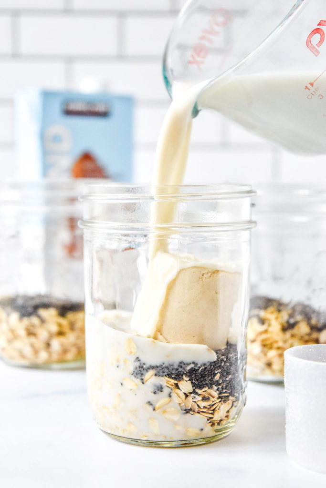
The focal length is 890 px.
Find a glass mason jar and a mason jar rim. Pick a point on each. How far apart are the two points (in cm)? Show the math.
Glass mason jar: pixel (166, 310), depth ≈ 42.6 cm
Mason jar rim: pixel (163, 191), depth ≈ 42.8 cm
Difference in the image plane ≈ 5.7 cm
Depth difference = 42.8 - 42.6 = 0.2 cm
Distance = sqrt(difference in the image plane^2 + depth difference^2) = sqrt(5.7^2 + 0.2^2) = 5.7 cm
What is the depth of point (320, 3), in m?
0.42
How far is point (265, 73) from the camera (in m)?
0.43
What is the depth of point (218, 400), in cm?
42.7
